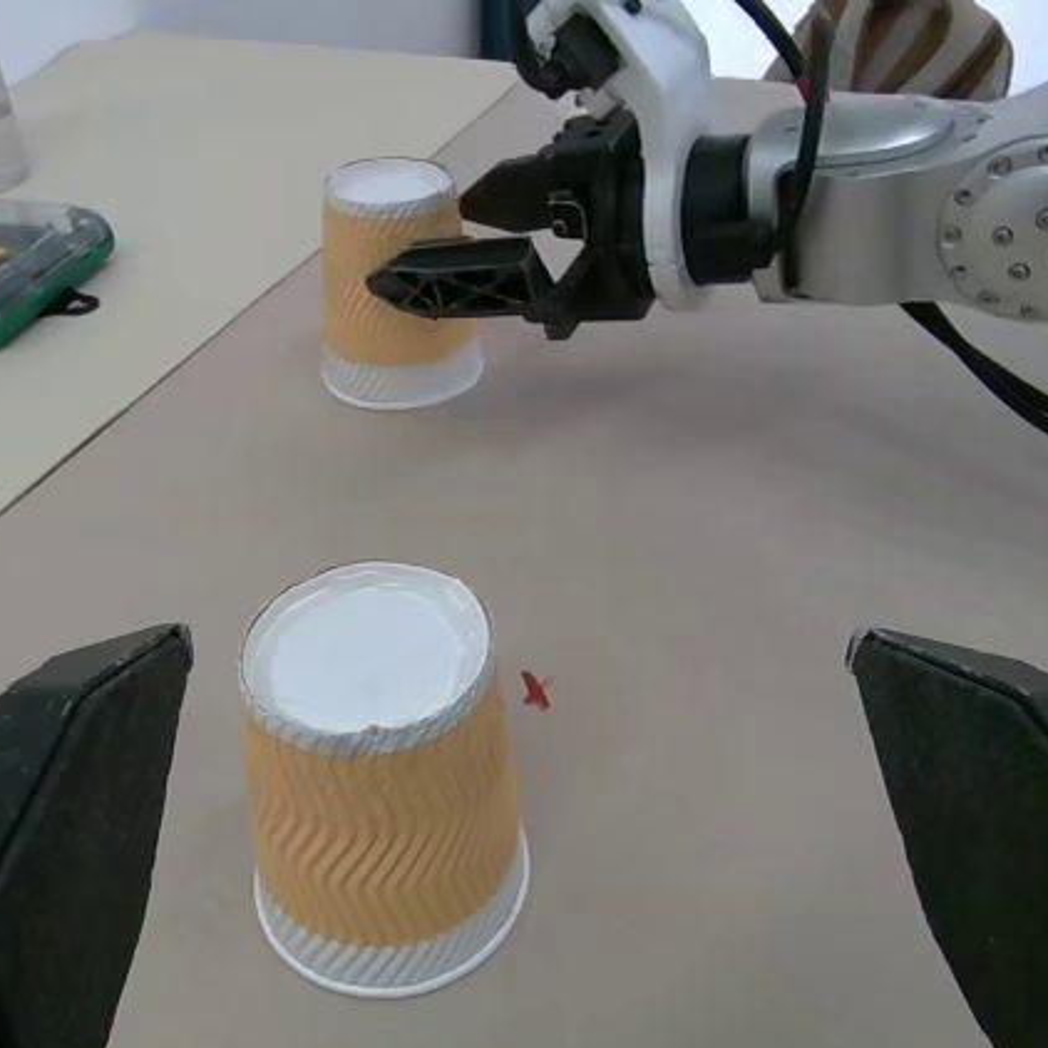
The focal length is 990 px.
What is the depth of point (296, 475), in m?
0.375
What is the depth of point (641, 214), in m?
0.324
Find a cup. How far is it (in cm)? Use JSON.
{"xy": [381, 781], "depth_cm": 18.6}
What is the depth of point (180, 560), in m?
0.341
